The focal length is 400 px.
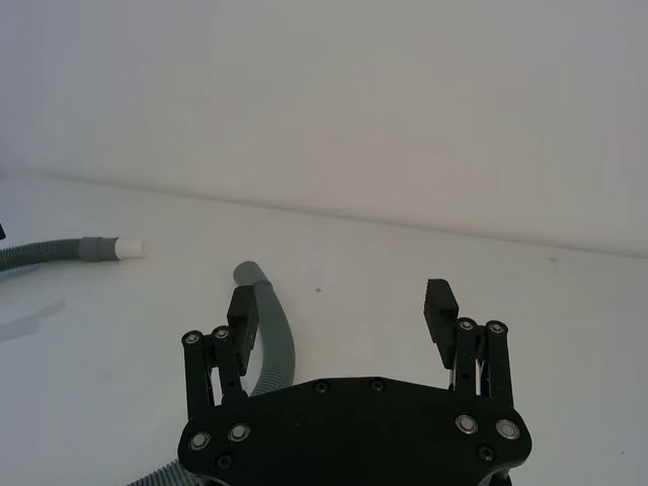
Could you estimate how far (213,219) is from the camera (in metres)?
0.494

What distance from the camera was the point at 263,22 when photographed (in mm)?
387

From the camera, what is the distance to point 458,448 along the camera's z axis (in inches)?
3.93

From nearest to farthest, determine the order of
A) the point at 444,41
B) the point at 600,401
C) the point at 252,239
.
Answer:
the point at 600,401, the point at 444,41, the point at 252,239

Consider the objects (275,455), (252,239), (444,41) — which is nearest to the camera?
(275,455)

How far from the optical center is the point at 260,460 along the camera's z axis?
99 millimetres

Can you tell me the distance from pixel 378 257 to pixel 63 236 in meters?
0.369

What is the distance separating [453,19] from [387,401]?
0.340m

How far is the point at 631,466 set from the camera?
23.5 cm

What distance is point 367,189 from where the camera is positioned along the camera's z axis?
457mm

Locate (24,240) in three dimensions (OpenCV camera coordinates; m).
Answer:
(-0.353, -0.003, 0.462)

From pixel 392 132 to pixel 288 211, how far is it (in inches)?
6.56

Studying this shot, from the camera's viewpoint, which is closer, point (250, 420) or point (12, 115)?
point (250, 420)

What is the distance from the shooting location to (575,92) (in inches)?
13.52

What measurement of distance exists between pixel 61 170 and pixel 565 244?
0.680 meters

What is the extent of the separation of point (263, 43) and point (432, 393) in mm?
387

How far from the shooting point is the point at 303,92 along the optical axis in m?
0.415

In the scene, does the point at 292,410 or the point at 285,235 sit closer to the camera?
the point at 292,410

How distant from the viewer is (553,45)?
0.329 meters

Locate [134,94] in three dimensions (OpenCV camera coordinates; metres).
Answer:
(-0.233, -0.180, 0.479)

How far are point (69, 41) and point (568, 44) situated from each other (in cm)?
52.7

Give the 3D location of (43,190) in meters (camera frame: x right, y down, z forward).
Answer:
(-0.404, -0.074, 0.562)

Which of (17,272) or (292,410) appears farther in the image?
(17,272)
